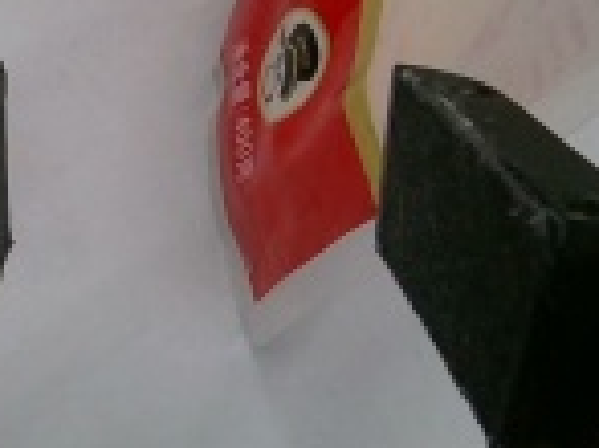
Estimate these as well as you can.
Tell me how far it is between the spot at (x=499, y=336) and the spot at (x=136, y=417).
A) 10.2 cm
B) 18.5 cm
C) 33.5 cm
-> A
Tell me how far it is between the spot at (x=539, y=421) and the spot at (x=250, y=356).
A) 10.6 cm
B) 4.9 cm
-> A
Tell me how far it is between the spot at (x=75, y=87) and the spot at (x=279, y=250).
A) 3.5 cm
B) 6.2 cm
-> B
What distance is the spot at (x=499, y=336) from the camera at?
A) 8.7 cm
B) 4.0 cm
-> A
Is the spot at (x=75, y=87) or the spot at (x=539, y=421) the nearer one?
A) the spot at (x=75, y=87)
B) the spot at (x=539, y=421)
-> B
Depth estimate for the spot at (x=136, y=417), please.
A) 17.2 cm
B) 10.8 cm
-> A
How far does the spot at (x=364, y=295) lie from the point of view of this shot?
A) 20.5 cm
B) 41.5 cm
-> A
